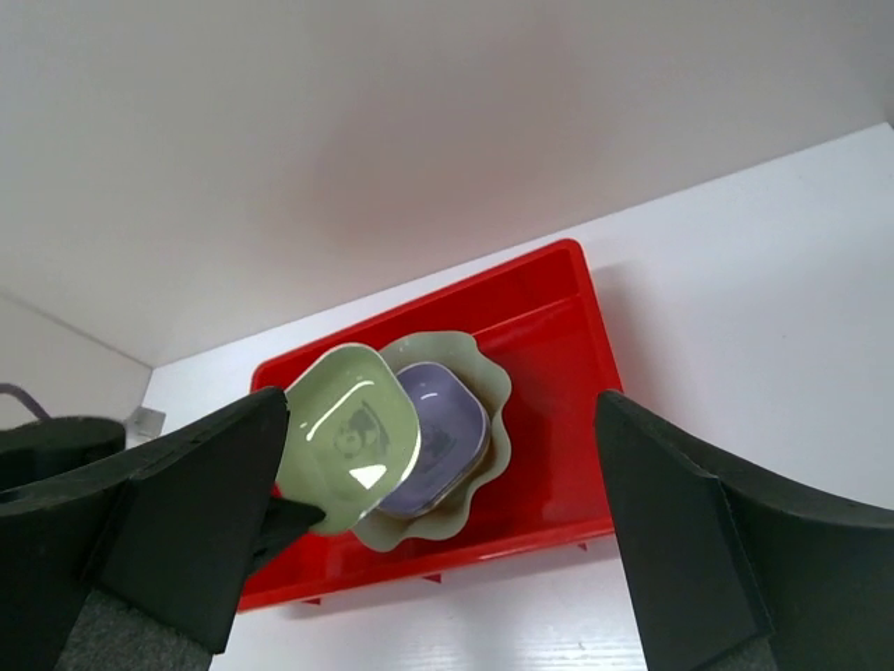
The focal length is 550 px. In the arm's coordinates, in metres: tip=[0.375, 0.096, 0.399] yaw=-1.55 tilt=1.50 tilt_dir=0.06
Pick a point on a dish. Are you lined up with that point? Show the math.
Dish: at (352, 439)
Where the gripper would land if it went straight down: (693, 609)
Offset right in the picture ≈ -0.239 m
Offset up in the picture ≈ 0.137 m
Picture right, in the arm's axes = (cos(yaw), sin(yaw)) = (cos(-1.55), sin(-1.55)) = (0.021, -1.000)
Picture up, in the arm's axes = (-sin(yaw), cos(yaw)) = (1.000, 0.021)
Move = offset right × picture right + offset up × picture up = -0.239 × (0.021, -1.000) + 0.137 × (1.000, 0.021) = (0.132, 0.242) m
New position = tip + move = (0.375, 0.096) + (0.132, 0.242) = (0.507, 0.338) m
Distance to move = √(0.132² + 0.242²) = 0.276 m
Lined up (within 0.02 m)? 0.276 ≥ 0.02, so no
